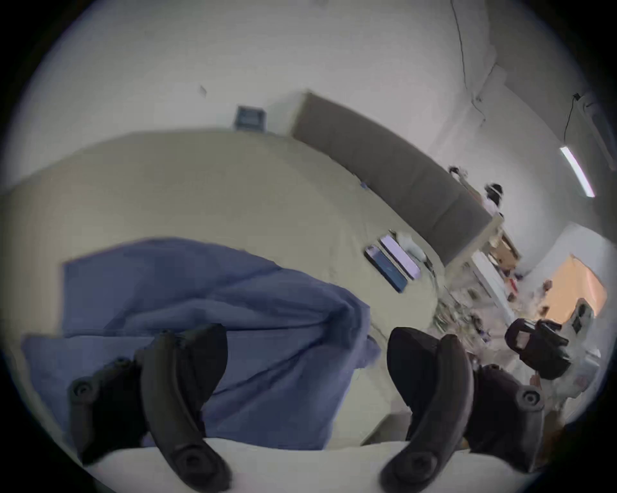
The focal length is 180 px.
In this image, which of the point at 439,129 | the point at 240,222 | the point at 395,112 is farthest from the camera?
the point at 439,129

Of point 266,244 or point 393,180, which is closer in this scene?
point 266,244

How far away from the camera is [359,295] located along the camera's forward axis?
1.198 feet

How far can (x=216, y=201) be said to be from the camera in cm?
36.1

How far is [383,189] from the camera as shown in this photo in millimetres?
714

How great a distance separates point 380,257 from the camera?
0.481 meters

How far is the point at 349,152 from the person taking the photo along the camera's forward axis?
2.555 feet

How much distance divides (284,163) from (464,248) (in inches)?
30.54

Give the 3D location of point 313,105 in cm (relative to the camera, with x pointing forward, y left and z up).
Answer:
(83.5, -2.6, 81.2)

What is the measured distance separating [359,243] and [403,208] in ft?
1.148

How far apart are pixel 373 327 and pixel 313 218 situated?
11.68 inches

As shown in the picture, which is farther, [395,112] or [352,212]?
[395,112]

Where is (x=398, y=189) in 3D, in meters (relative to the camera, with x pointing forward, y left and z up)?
(0.674, -0.371, 0.240)

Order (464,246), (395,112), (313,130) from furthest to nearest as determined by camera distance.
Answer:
1. (395,112)
2. (313,130)
3. (464,246)

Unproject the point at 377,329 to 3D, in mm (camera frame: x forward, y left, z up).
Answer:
(322, -136, -163)

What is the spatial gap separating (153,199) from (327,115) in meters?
0.898

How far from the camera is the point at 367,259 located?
1.517ft

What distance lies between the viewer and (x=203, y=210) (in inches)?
12.99

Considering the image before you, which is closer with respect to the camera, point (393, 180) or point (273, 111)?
point (393, 180)

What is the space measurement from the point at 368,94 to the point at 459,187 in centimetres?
127.0

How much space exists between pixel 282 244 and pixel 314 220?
0.456 ft

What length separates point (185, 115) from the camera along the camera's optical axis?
582mm

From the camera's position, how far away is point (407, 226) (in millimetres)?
667
